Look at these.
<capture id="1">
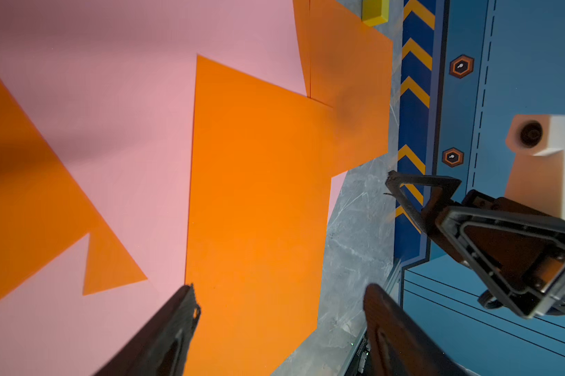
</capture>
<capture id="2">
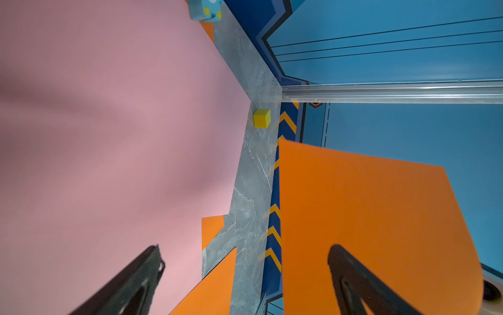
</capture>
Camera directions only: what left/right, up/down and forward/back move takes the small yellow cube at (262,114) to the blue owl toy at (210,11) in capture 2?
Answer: left: 0.073 metres; up: 0.065 metres; back: 0.181 metres
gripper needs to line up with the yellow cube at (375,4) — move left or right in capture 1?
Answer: right
